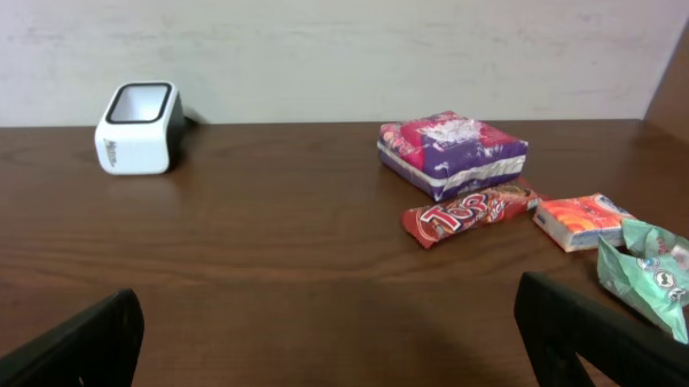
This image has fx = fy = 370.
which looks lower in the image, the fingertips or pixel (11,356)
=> In the image, pixel (11,356) appears lower than the fingertips.
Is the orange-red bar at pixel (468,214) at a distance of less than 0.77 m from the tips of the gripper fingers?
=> yes
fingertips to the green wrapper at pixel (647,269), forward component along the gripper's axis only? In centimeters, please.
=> About 14.8 cm.
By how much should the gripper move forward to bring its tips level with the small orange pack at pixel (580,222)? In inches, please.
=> It's 8.8 in.
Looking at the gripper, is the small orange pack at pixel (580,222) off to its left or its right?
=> Looks like right.
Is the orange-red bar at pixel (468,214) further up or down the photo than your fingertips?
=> In the photo, the orange-red bar at pixel (468,214) appears further up.
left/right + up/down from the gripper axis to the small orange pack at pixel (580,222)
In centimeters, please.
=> Move the gripper 24.1 cm to the right and 10.8 cm down.
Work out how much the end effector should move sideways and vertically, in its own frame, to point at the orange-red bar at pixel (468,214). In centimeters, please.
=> Aligning the claw with the orange-red bar at pixel (468,214) in gripper coordinates takes 14.7 cm to the right and 11.4 cm down.
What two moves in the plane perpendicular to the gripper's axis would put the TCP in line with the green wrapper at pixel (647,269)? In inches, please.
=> The alignment correction needed for the green wrapper at pixel (647,269) in the end effector's frame is 9.4 in to the right and 4.0 in down.
